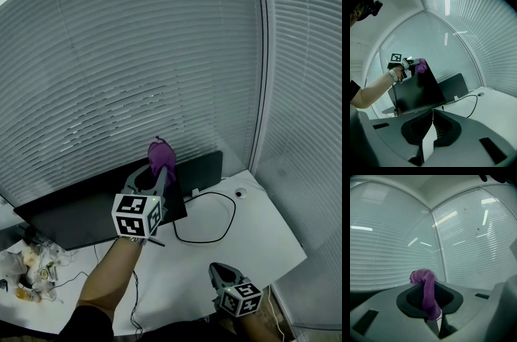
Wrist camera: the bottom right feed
Q: distance camera the cloth at (428, 287)
A) 9.1cm B) 1.3cm C) 4.7cm D) 2.4cm
A: A)
Q: the depth at the spot at (430, 224)?
A) 30.0cm B) 61.6cm
A: B)
Q: Compare the depth of the spot at (422, 225) and the spot at (446, 270); which is closer to the camera?
A) the spot at (446, 270) B) the spot at (422, 225)
A: B)
